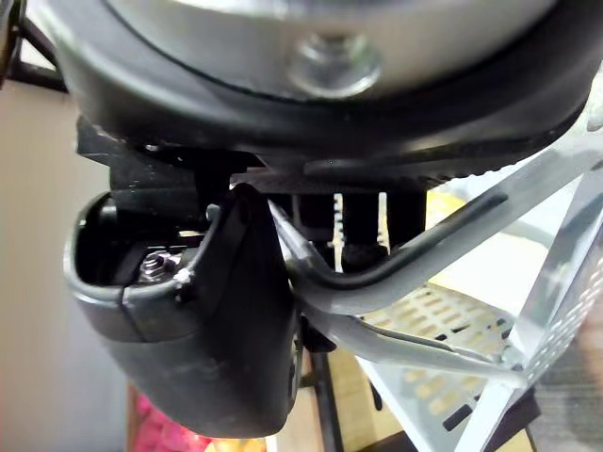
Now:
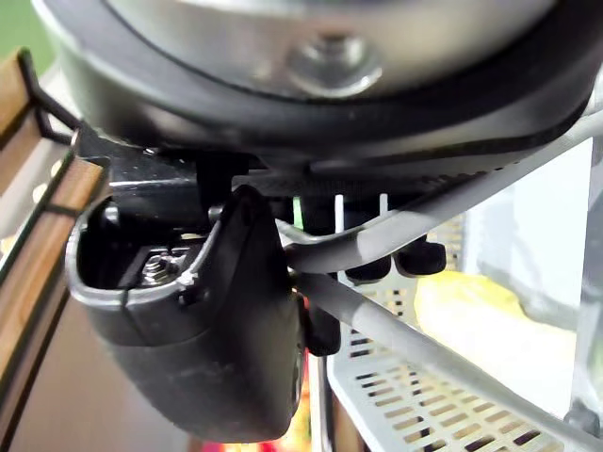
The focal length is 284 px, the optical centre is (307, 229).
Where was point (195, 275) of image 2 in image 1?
moved
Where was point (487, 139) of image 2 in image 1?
on the gripper
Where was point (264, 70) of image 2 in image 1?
moved
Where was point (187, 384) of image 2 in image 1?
on the gripper
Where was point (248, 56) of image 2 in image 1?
moved
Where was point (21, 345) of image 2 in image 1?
out of view
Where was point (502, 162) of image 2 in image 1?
on the gripper
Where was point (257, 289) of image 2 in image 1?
on the gripper
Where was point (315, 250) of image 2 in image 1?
moved
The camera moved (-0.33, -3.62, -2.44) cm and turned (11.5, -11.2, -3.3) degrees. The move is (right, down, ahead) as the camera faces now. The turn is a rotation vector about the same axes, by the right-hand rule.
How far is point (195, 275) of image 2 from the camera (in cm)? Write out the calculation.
Same point in image 1: it moved, so can't triangulate
Depth by eye: about 4.9 cm
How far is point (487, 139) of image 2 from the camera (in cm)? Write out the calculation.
Same point in image 1: it moves with the camera, so can't triangulate
Depth by eye: about 5.3 cm
